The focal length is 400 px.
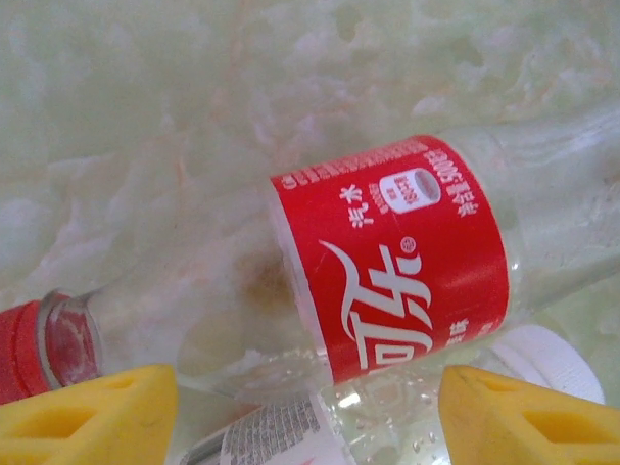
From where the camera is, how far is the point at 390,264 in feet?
0.290

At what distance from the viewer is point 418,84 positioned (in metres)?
0.156

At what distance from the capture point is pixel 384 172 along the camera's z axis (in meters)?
0.098

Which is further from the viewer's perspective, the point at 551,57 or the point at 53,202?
the point at 551,57

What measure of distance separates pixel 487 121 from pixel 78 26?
6.21 inches

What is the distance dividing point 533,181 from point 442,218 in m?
0.027

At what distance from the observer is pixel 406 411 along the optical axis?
0.151 meters

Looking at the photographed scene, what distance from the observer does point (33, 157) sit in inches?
5.45

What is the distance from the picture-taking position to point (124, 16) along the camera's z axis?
14.4 centimetres

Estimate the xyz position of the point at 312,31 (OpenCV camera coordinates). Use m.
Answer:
(0.001, -0.076, 0.152)

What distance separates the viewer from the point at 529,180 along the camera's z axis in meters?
0.098

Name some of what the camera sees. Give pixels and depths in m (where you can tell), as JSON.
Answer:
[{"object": "red-labelled bottle", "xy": [395, 265], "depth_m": 0.088}, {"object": "clear bottle", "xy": [283, 438]}, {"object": "white cap", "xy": [544, 357], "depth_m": 0.114}]

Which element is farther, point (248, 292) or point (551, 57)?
point (551, 57)

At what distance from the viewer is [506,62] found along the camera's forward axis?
161mm

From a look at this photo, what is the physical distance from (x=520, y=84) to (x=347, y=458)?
0.152 m

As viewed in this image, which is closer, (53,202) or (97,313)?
(97,313)

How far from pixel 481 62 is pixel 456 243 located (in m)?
0.105

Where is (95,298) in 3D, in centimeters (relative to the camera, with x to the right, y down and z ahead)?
(-5.7, 1.8, 10.4)
